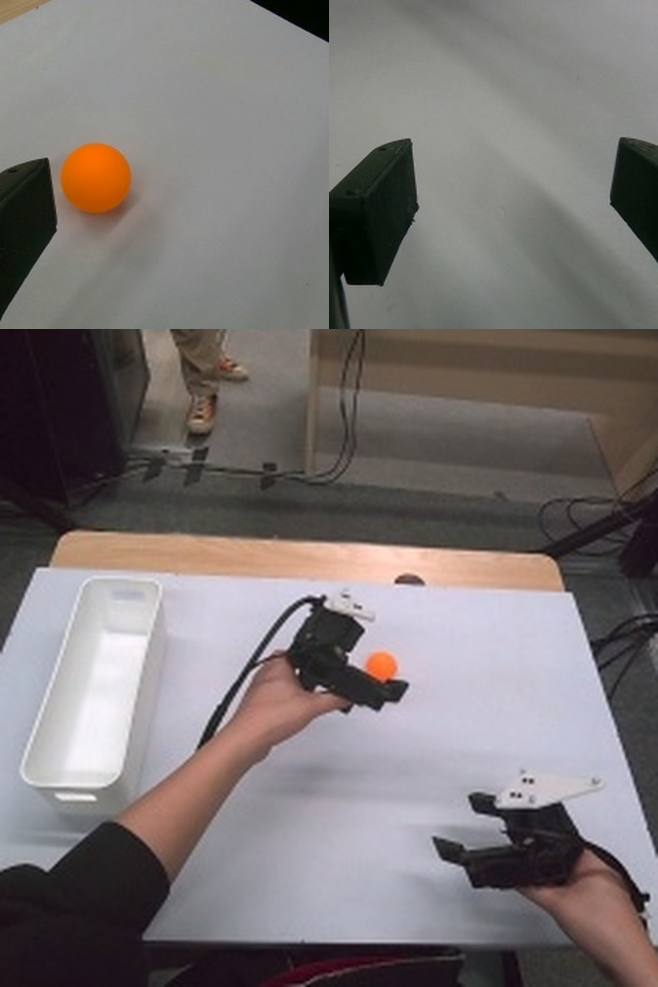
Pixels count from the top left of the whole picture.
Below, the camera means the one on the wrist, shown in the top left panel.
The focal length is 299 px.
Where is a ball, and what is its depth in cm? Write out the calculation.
Location: (96, 178)
Edges: (61, 178), (130, 178)
Size in the image = 130 − 61 = 69 px
Real size ≈ 3.8 cm
Depth = focal length × real size / size in the image = 299 × 3.8 / 69 = 16.5 cm
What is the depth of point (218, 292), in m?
0.172
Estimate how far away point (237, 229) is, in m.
0.196
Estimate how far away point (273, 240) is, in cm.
19.7
